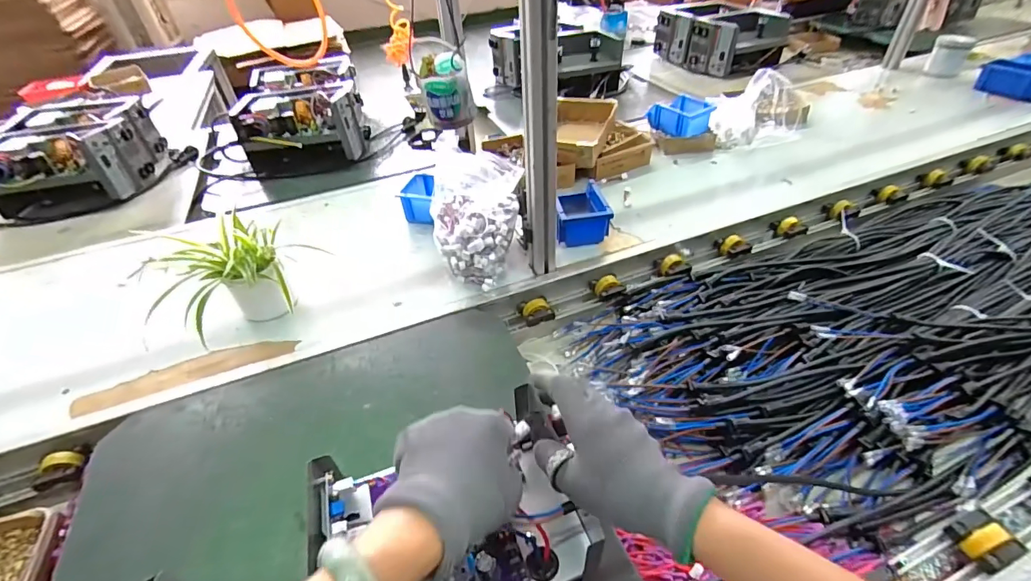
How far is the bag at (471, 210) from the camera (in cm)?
81.2
